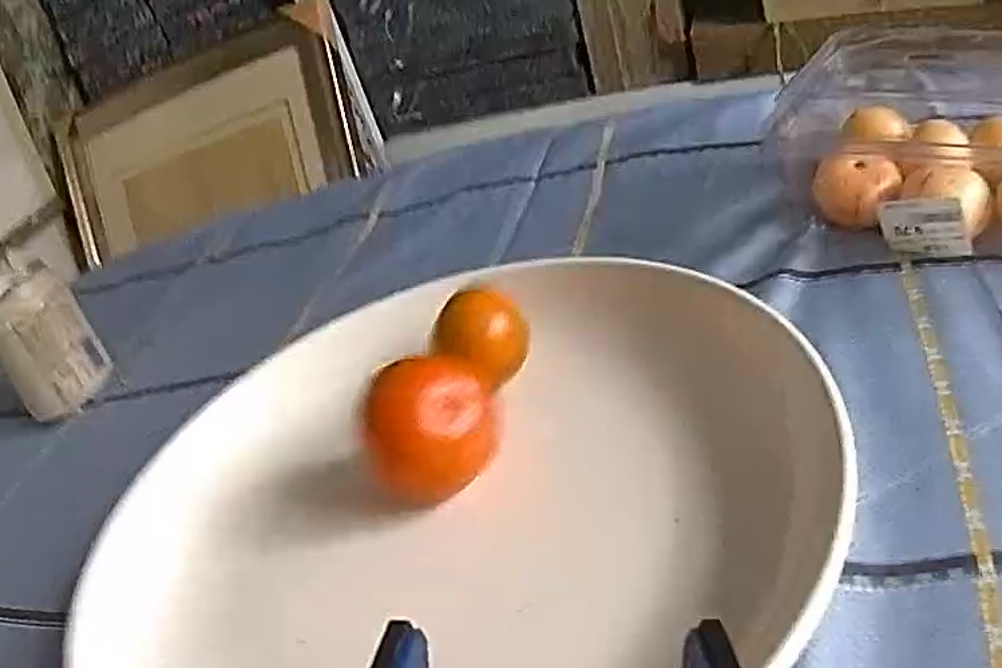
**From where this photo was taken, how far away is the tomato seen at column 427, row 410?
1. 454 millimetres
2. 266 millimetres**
2

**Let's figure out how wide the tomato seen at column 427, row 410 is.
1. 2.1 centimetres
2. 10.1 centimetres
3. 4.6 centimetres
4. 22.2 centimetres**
3

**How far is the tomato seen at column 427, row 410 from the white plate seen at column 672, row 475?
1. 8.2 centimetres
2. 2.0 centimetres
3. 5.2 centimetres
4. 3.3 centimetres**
1

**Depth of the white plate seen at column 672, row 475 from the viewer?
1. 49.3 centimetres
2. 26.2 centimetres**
2

